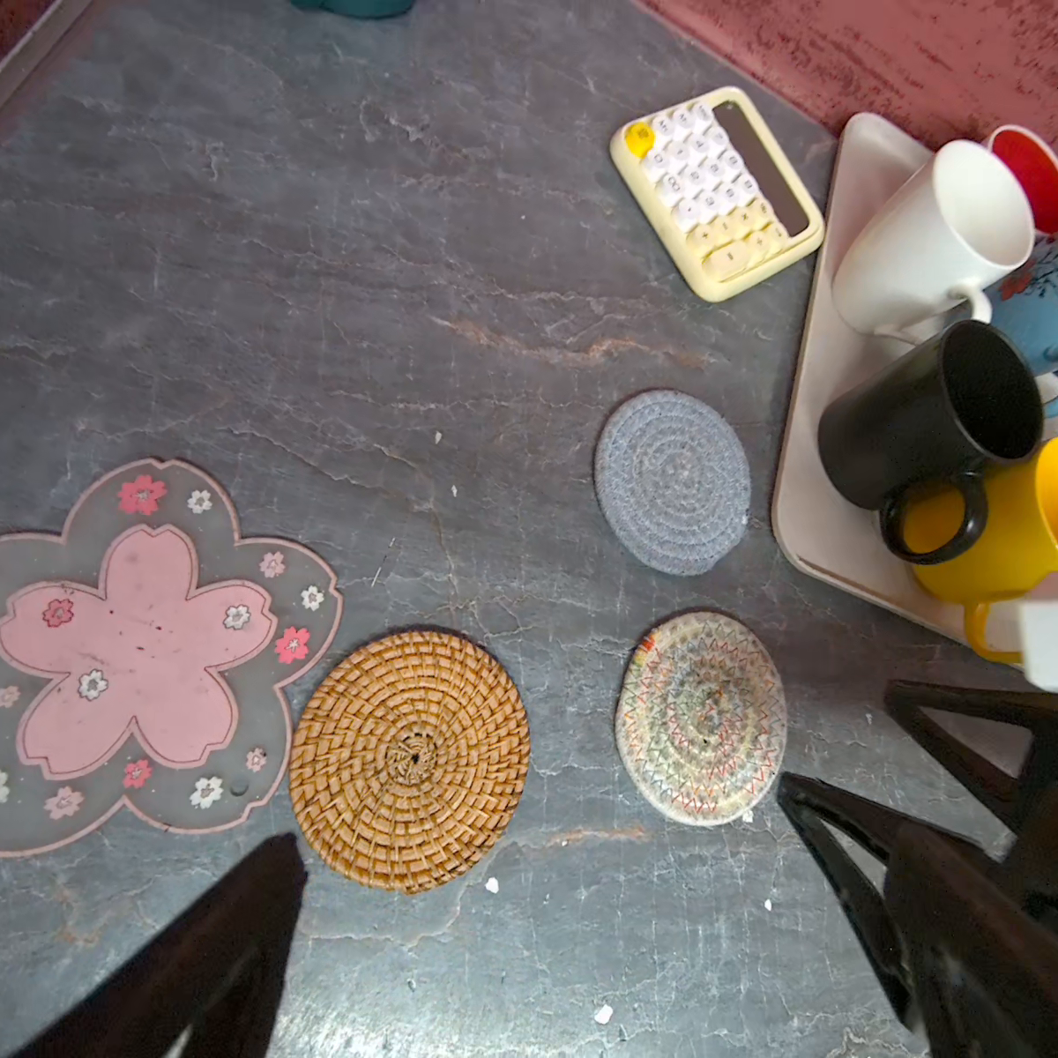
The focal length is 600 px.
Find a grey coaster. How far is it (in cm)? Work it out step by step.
Location: (668, 453)
Endpoints: (609, 417), (735, 544)
Size in pixels = √((735 − 609)² + (544 − 417)²) = 179 px
True size ≈ 10.6 cm
Depth = focal length × true size ÷ size in pixels = 600 × 10.6 ÷ 179 = 35.5 cm
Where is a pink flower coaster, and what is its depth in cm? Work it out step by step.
Location: (122, 641)
Endpoints: (96, 483), (164, 829)
Size in pixels = √((164 − 96)² + (829 − 483)²) = 353 px
True size ≈ 14.3 cm
Depth = focal length × true size ÷ size in pixels = 600 × 14.3 ÷ 353 = 24.3 cm
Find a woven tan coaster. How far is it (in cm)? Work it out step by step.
Location: (410, 758)
Endpoints: (306, 708), (513, 811)
Size in pixels = √((513 − 306)² + (811 − 708)²) = 231 px
True size ≈ 10.6 cm
Depth = focal length × true size ÷ size in pixels = 600 × 10.6 ÷ 231 = 27.5 cm
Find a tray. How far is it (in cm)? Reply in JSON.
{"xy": [827, 534], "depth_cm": 39.6}
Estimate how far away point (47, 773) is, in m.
0.24
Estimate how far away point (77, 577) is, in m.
0.26
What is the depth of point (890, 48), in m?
0.46
